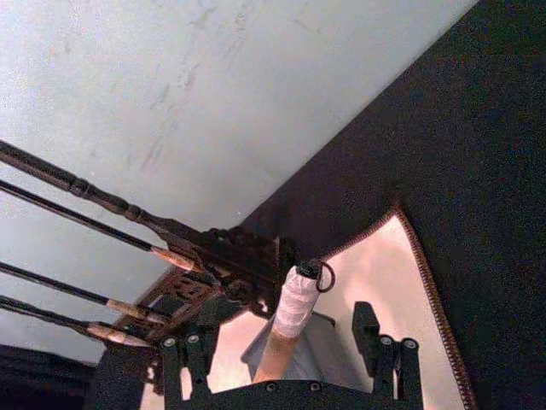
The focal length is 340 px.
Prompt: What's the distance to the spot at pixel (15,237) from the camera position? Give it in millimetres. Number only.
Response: 553

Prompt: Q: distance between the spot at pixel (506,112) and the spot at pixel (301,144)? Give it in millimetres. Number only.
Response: 222

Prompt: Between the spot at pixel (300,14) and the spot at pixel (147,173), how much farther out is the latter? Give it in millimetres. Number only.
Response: 142

